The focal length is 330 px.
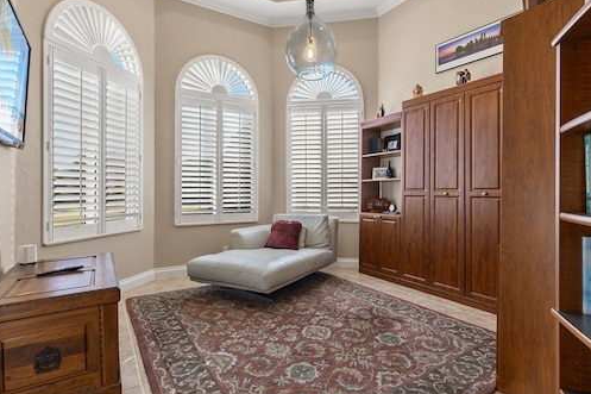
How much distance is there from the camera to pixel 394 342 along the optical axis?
7.93 feet

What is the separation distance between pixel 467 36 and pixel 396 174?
177 centimetres

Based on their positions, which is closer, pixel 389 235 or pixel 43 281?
pixel 43 281

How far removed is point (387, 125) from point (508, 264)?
119 inches

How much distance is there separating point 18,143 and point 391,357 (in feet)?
9.65

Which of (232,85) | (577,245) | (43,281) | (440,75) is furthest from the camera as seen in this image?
(232,85)

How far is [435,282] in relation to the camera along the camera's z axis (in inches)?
139

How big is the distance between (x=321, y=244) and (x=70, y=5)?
3585 mm

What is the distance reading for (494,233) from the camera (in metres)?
3.02

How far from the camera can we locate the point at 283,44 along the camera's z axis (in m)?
5.11

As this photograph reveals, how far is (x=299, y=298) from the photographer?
3.48 meters

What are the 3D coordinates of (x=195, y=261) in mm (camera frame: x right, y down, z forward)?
(-1033, 674, 3525)

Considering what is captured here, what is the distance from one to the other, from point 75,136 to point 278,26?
325cm

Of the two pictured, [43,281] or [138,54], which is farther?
[138,54]

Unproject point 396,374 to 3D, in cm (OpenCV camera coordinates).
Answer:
(62, 109, 198)

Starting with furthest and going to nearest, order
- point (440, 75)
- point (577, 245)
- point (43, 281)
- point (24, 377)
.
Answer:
1. point (440, 75)
2. point (43, 281)
3. point (24, 377)
4. point (577, 245)

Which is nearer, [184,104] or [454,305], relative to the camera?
[454,305]

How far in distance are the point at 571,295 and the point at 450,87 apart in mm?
2998

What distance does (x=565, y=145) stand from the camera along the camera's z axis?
1.25 metres

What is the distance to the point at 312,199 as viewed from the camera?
505cm

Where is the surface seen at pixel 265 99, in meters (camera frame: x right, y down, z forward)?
(-0.44, -1.48, 5.10)

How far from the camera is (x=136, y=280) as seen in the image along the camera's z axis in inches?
158

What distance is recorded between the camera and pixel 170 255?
175 inches
